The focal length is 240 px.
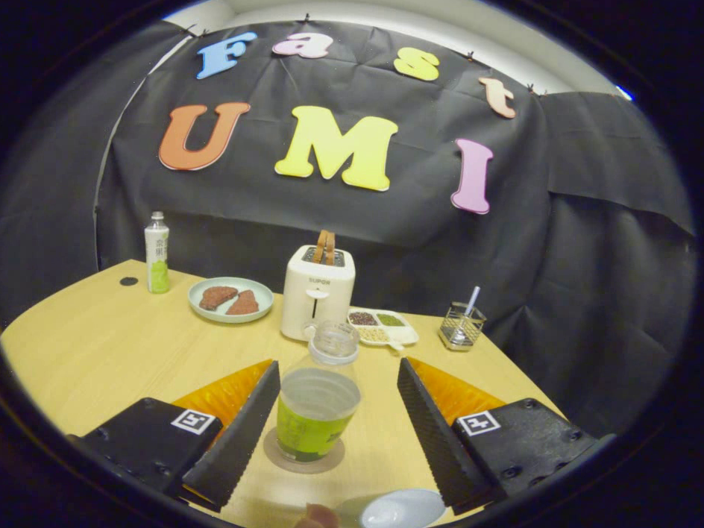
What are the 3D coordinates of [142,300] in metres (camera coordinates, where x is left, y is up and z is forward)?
(0.472, -0.094, 0.381)

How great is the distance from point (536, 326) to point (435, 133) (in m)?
0.918

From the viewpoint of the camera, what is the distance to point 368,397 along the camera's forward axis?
303 mm

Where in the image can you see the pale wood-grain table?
(92,353)

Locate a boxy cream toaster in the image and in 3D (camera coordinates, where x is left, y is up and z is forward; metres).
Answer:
[317,294], at (0.057, -0.057, 0.392)

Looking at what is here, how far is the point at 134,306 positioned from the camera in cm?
34.8

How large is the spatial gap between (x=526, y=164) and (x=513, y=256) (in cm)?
45.2

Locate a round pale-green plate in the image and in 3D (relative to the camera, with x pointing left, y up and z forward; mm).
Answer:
(203, 312), at (289, -109, 398)

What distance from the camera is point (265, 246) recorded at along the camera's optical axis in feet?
2.149

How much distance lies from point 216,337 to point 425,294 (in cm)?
61.8

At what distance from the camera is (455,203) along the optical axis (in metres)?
0.700

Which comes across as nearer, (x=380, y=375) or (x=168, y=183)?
(x=380, y=375)

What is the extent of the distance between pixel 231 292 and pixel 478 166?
88.4 centimetres

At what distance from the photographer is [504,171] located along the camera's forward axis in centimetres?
69.7

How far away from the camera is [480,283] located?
77.0 cm

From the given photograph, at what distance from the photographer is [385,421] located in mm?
253

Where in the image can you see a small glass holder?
(461, 327)

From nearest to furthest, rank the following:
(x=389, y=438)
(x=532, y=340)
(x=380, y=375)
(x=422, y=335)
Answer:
(x=389, y=438)
(x=380, y=375)
(x=422, y=335)
(x=532, y=340)

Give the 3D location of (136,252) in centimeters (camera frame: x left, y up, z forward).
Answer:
(74.9, 5.3, 57.9)

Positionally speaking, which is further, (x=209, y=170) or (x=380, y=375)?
(x=209, y=170)

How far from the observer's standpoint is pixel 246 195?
2.031ft
